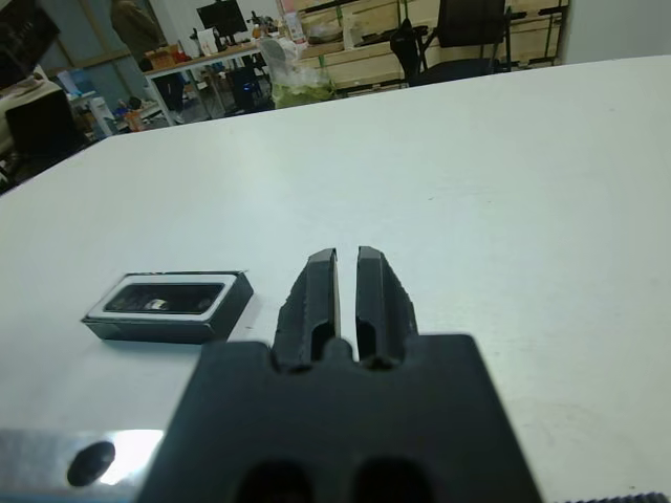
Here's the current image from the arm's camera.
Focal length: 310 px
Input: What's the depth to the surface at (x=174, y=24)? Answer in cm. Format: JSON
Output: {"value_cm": 409.4}
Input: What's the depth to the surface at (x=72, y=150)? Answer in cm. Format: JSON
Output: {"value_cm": 185.0}
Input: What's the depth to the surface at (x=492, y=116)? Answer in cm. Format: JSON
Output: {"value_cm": 39.5}
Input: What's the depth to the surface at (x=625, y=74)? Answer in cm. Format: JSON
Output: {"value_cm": 41.9}
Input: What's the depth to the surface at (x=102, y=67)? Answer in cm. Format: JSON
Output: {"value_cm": 385.7}
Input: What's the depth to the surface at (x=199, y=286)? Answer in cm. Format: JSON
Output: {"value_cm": 21.4}
